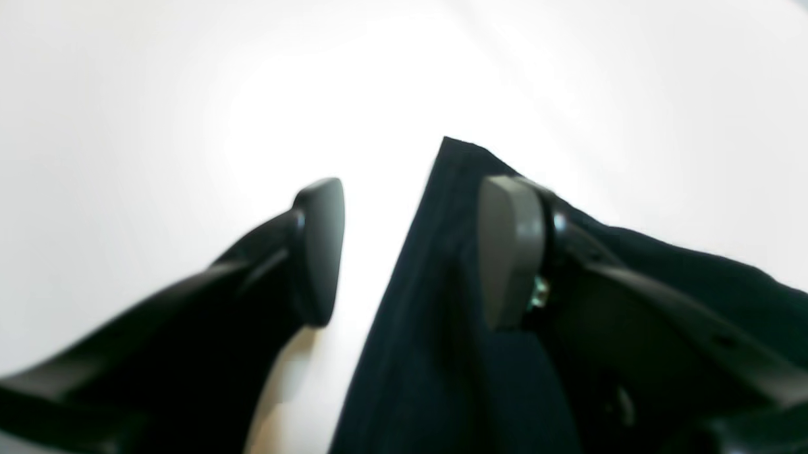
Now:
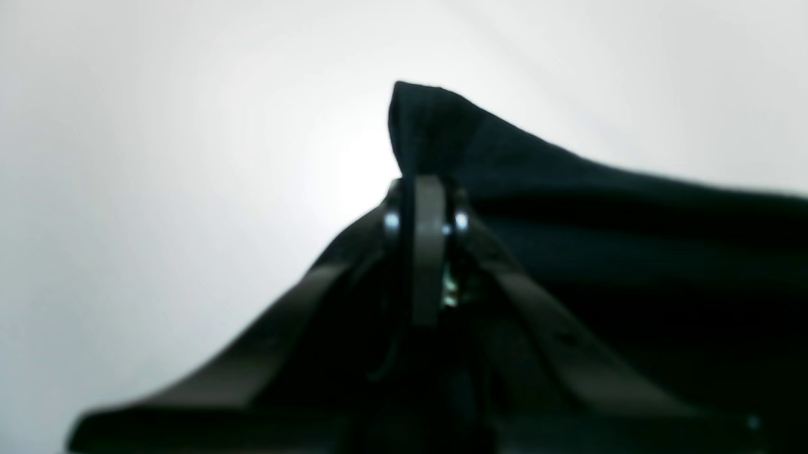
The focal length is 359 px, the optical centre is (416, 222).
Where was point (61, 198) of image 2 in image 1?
[22, 273]
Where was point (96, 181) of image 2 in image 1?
[70, 254]
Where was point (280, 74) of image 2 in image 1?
[313, 136]
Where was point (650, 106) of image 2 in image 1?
[722, 215]
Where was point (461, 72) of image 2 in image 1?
[520, 155]
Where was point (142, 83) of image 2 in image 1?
[142, 131]
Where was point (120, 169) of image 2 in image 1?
[103, 240]
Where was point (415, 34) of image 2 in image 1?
[471, 104]
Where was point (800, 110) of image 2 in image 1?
out of view
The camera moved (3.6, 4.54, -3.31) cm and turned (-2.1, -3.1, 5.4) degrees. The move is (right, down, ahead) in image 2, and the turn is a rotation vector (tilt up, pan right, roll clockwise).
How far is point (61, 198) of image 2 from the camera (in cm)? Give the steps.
Same point in image 1: (22, 273)
Lens distortion: too large to triangulate
Depth ≈ 19.4 cm
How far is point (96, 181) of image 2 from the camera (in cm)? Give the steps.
Same point in image 1: (70, 254)
Lens distortion: small
Without the rotation = (70, 254) rotated by (2.1, 3.1, -5.4) degrees = (111, 269)
Disparity in y = 269 - 181 = 88 px
Pixels from centre = 269 - 222 = 47 px
Depth = (focal length × move down - pixels from centre × move ahead) / disparity = (359 × 4.54 - 47 × (-3.31)) / 88 = (1629.86 - (-155.57)) / 88 = 1785.43 / 88 = 20.3 cm
